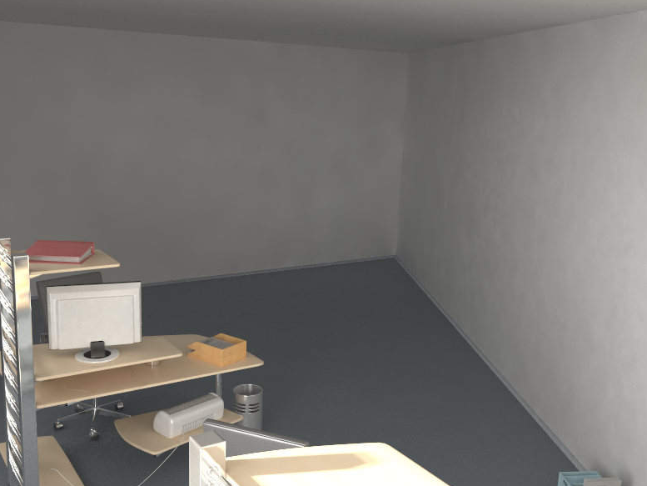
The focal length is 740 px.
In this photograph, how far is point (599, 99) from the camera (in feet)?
15.9

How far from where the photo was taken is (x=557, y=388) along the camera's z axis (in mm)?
5412

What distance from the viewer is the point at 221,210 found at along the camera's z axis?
9.45 metres

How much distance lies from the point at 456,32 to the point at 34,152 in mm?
4684

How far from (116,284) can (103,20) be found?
11.9ft

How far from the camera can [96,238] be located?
8.64 meters

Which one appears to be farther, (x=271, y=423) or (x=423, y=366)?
(x=423, y=366)

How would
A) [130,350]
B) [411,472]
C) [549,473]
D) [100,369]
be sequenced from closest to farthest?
[411,472]
[100,369]
[130,350]
[549,473]

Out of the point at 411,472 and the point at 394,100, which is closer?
the point at 411,472

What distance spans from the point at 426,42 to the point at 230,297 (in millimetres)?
3668

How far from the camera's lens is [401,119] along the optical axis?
10.7 meters

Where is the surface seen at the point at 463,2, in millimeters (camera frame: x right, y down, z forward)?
(817, -1404, 4306)

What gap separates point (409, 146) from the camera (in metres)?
10.4

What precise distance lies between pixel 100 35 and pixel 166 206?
6.86 feet

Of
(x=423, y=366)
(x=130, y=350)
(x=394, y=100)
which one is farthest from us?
(x=394, y=100)

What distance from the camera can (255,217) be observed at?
383 inches

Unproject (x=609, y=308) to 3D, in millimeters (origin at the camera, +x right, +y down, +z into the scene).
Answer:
(1821, 414, 4672)

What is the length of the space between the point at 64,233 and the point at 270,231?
8.73 feet

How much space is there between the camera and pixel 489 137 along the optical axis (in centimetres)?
702

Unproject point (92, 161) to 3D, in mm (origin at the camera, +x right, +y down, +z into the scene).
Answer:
(-2627, -926, 8443)

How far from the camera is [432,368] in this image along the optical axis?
6725mm

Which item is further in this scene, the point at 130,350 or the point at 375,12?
the point at 375,12

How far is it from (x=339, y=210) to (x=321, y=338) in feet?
10.9
